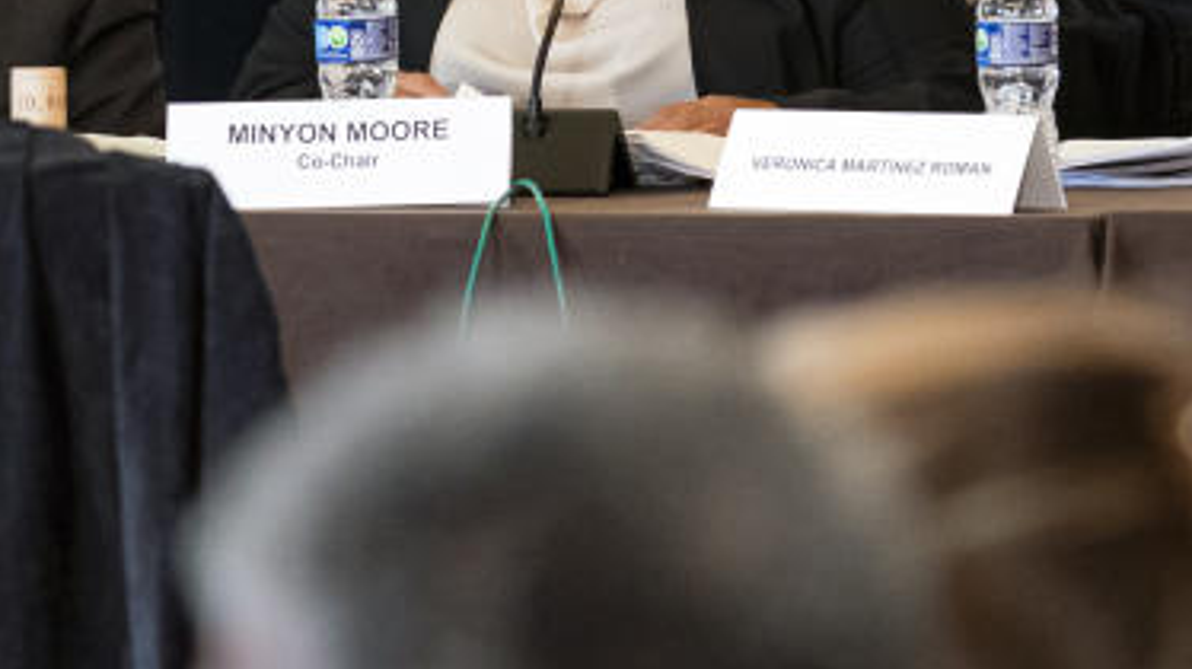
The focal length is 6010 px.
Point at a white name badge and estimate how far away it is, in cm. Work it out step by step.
Location: (884, 164)
Edge pixels: (721, 164), (1053, 164)
Size in the image = 1053 - 721 = 332 px
True size ≈ 24.8 cm
Depth = focal length × true size / size in the image = 6010 × 24.8 / 332 = 448.9 cm
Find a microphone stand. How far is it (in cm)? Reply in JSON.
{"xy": [572, 129], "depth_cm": 466.4}
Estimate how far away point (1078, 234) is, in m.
4.39
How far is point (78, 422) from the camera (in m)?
3.88
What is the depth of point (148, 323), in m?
3.86
